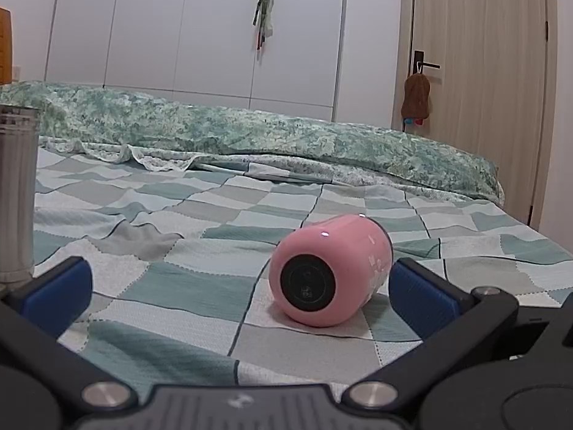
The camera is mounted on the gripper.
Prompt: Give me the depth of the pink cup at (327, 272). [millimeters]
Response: 323

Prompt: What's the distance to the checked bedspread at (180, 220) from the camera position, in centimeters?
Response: 61.1

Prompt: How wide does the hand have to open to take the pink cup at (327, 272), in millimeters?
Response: 77

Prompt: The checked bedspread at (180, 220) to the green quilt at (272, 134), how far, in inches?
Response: 23.8

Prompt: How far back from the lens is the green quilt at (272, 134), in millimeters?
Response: 1176

